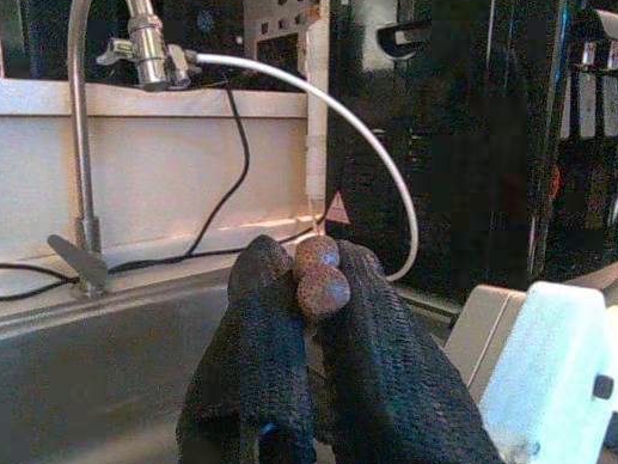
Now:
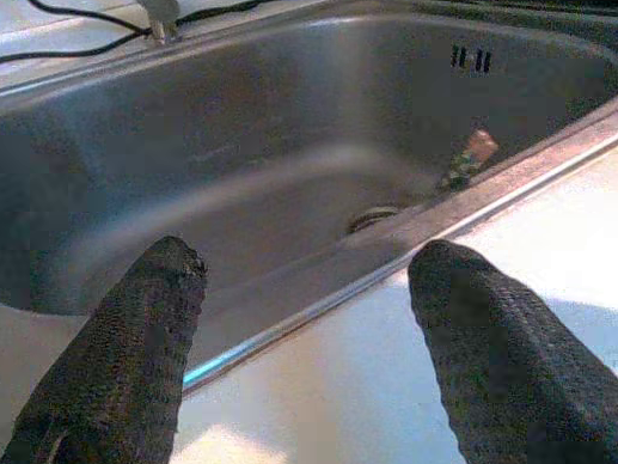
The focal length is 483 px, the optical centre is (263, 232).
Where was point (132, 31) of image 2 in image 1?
[59, 280]
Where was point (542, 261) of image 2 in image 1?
out of view
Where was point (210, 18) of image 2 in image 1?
[140, 269]
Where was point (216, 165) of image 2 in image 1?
[124, 416]
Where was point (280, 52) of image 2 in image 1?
[199, 309]
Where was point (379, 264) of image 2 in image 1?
out of view
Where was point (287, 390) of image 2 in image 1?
out of view
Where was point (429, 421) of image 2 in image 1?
out of view
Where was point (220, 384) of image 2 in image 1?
out of view
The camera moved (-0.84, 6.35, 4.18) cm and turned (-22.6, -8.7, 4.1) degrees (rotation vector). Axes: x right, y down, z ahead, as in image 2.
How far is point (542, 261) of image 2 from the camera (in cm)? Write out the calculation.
Same point in image 1: out of view, so can't triangulate
Depth by eye ≈ 16.5 cm
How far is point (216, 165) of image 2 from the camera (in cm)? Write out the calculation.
Same point in image 1: (124, 416)
Lens distortion: small
Without the rotation = (124, 416) rotated by (22.6, 8.7, -4.1) degrees = (214, 221)
Parallax in y = 221 − 165 = 56 px
Pixels from centre = 221 − 232 = -11 px
Depth = (focal length × move down − pixels from centre × move ahead) ÷ parallax = (483 × 6.35 − (-11) × 4.18) ÷ 56 = (3067.05 − (-45.98)) ÷ 56 = 3113.03 ÷ 56 = 55.6 cm
